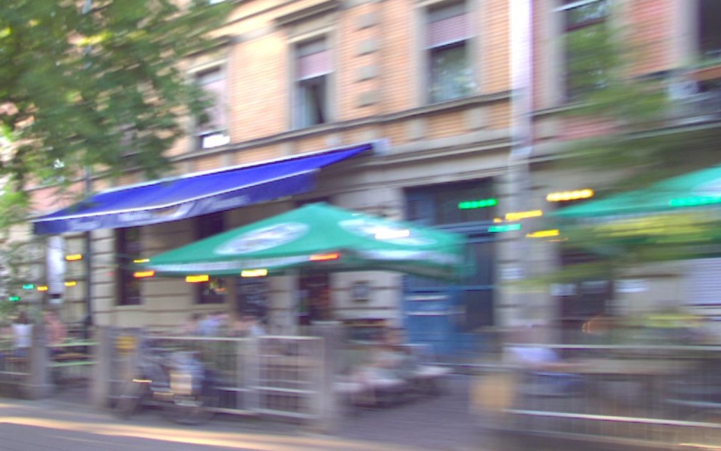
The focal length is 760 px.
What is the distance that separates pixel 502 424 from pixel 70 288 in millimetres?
14414

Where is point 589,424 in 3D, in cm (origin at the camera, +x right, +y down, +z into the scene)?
(247, 214, 879)

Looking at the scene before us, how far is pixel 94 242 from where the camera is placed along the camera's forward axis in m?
21.2

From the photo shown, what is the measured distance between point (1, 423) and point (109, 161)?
7.09m

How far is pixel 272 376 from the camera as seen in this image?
375 inches

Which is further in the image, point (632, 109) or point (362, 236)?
point (362, 236)

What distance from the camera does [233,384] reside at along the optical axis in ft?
32.6

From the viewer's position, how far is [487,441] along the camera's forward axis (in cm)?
814

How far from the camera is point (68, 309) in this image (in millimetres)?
21439

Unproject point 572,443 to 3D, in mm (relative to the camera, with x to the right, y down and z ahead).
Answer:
(1900, 1949, 7261)

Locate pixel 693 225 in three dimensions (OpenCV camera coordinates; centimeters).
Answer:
(253, 3, 656)

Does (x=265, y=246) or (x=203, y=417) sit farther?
(x=265, y=246)

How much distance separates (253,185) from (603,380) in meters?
8.87

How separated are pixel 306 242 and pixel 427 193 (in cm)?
667

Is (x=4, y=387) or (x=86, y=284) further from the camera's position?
(x=86, y=284)

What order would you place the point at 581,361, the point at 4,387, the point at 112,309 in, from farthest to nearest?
the point at 112,309 > the point at 4,387 > the point at 581,361

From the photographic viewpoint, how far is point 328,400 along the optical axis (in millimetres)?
8546

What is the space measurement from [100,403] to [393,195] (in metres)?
8.00

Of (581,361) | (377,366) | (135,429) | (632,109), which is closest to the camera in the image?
(632,109)

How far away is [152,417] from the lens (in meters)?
10.00

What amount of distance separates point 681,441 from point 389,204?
9940 millimetres

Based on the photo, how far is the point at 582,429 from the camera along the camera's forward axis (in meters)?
8.68

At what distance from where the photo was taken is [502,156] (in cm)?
1530
